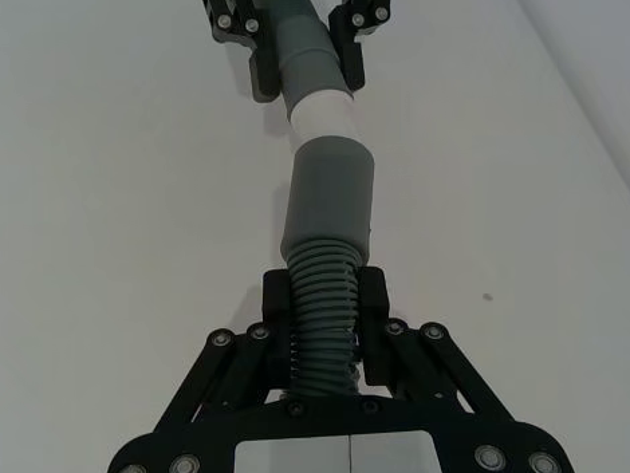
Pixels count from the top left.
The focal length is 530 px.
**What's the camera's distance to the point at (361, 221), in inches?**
6.6 inches.

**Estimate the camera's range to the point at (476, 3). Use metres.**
0.435 metres.

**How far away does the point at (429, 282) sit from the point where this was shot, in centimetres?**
31.6 centimetres.

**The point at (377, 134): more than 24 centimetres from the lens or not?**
Yes.

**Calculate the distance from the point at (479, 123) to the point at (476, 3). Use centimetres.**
12.8 centimetres.

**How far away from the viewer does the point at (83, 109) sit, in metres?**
0.284 metres.

